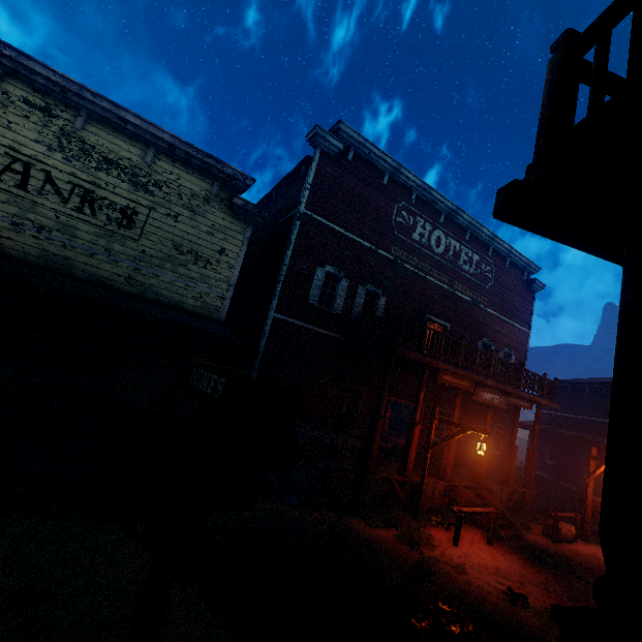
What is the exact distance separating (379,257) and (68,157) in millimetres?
10536

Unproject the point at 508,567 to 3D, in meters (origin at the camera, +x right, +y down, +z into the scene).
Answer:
(4.66, 6.12, 8.28)

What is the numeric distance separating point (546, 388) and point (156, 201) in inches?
661

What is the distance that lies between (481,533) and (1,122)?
1693 cm

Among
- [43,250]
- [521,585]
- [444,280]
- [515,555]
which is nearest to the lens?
[521,585]

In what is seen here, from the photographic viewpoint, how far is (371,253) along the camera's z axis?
13.6 metres

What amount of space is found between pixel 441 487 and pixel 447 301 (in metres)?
8.34

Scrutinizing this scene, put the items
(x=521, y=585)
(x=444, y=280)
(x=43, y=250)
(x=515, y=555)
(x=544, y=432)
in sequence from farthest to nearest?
1. (x=544, y=432)
2. (x=444, y=280)
3. (x=515, y=555)
4. (x=43, y=250)
5. (x=521, y=585)

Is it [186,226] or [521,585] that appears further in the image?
[186,226]

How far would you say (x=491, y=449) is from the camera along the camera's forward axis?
1755 cm

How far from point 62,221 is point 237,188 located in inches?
187

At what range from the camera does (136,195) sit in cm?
928

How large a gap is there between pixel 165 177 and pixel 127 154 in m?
1.05

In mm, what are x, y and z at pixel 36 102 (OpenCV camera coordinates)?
(-7038, -5413, 8195)

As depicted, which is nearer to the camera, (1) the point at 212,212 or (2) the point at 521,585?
(2) the point at 521,585

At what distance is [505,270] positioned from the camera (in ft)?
60.6

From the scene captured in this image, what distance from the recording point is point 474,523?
10837mm

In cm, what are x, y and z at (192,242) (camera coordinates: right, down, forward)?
(-388, -239, 1001)

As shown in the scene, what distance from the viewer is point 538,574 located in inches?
328

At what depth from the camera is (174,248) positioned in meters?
9.73

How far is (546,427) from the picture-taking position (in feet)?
69.0

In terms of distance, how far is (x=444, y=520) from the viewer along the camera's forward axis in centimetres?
1049

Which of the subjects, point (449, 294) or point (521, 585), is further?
point (449, 294)
